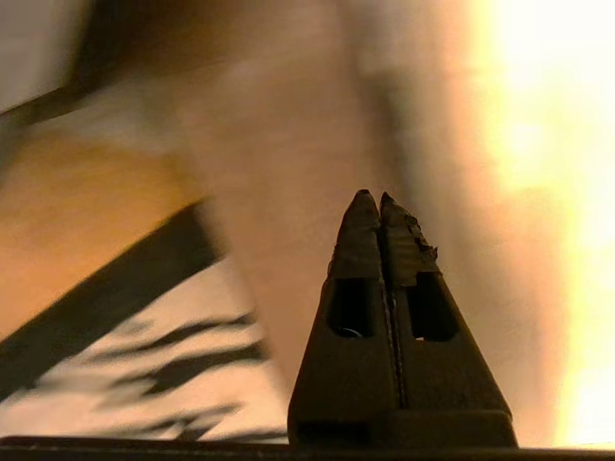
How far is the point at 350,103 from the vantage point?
0.497 m

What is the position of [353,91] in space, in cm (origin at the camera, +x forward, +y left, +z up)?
(49.1, -5.6, 16.6)

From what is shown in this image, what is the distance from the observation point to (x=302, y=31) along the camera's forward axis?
18.43 inches

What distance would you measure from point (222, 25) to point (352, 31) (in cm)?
14.6

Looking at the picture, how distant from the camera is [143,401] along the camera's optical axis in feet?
2.314

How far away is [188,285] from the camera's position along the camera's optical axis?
1.992 feet

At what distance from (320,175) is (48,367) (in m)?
0.533

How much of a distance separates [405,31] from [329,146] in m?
0.159

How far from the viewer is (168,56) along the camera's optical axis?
48.6 centimetres

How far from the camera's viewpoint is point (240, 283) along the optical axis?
1.987 feet

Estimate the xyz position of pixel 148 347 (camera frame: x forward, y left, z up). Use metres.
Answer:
(0.657, 0.244, -0.180)

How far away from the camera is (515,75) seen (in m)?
0.463

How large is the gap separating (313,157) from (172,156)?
0.178 m

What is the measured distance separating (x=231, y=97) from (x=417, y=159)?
24.0cm

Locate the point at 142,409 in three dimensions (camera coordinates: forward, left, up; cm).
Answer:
(71.3, 27.6, -30.1)

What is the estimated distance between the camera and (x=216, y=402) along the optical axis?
701 mm

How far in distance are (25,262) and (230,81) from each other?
388 mm

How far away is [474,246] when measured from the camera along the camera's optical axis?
56.0 centimetres
